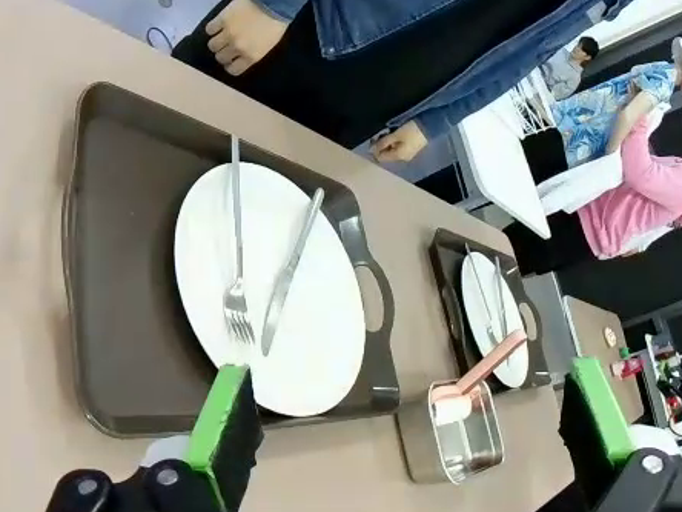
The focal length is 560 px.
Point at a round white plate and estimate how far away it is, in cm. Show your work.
Position in the image: (306, 374)
Opposite edges: (210, 172), (328, 408)
Span in pixels = √((328 - 210)² + (408 - 172)²) = 264 px
Real span ≈ 25.1 cm
Distance from the camera = focal length × real span / span in pixels = 560 × 25.1 / 264 = 53.2 cm
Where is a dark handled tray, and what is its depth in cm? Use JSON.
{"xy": [146, 374], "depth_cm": 38.2}
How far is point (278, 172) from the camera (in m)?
0.59
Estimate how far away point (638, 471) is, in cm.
9.2
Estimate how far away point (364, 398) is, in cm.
59.8
